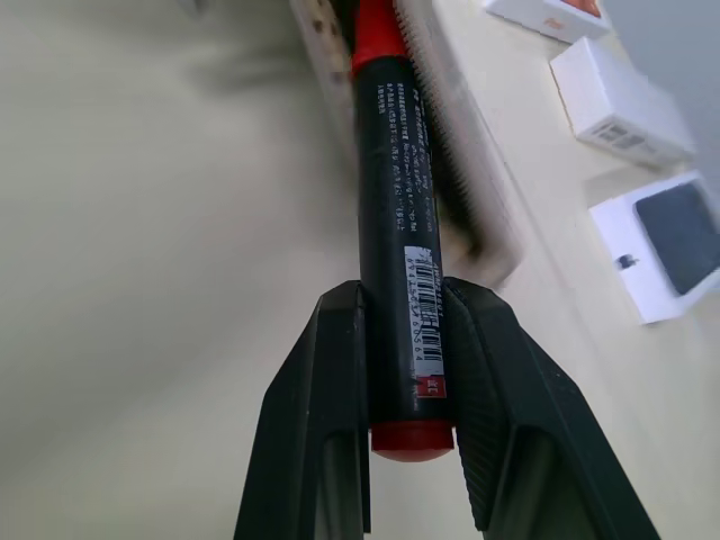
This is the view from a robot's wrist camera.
Q1. Which object has the greater depth, the surface at (377,129) or the surface at (403,394)?
A1. surface at (377,129)

Q2. Can you measure the surface at (403,394) to the surface at (239,125), in centimeters? Digits only.
A2. 12.9

Q3. how much deeper in the frame is the surface at (239,125) than the surface at (551,397)
(Unit: centimeters) Digits only.
A3. 10.7

